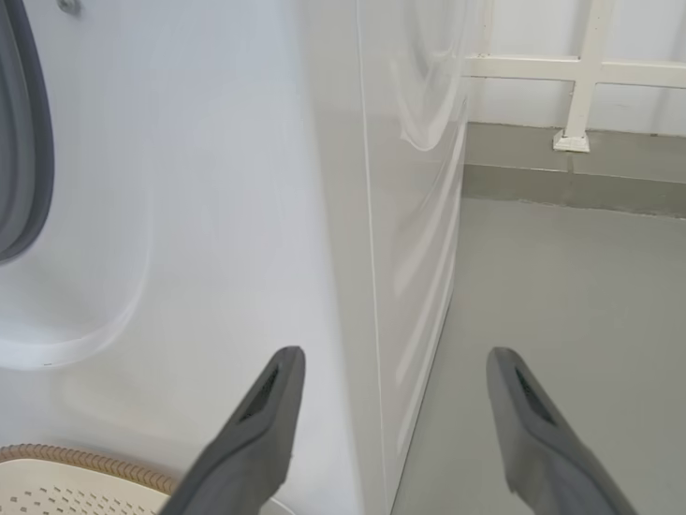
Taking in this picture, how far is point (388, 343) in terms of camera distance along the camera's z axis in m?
0.319

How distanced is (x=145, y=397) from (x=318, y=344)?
163 mm

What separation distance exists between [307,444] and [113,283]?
15.4 centimetres

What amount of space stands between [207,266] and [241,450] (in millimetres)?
157

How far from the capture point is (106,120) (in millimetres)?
219

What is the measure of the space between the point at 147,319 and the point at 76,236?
6.4cm

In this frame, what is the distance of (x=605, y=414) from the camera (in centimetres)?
53.8

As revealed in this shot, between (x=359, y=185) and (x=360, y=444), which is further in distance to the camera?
(x=360, y=444)

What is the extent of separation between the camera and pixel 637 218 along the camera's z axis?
0.928 m

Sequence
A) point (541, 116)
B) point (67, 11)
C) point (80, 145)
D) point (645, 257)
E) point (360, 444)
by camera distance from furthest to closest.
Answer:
point (541, 116) > point (645, 257) > point (360, 444) > point (80, 145) > point (67, 11)

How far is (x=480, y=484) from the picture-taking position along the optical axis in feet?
1.565

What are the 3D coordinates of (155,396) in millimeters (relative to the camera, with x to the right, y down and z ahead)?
(-129, 95, 313)

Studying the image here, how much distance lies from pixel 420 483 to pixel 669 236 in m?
0.744

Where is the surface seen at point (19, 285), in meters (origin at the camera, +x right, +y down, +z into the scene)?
(-0.221, 0.020, 0.326)

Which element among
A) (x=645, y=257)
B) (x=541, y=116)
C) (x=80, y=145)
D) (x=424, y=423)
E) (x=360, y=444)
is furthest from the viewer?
(x=541, y=116)

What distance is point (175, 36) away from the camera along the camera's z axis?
0.166 meters

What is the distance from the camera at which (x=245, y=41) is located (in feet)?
0.518

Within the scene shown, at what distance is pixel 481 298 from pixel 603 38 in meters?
0.616

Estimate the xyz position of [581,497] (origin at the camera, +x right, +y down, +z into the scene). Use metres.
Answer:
(0.036, 0.036, 0.062)

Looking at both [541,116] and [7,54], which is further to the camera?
[541,116]

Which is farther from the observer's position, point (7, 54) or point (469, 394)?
point (469, 394)

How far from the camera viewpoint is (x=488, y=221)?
3.172 feet

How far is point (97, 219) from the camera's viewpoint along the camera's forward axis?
25.9 centimetres
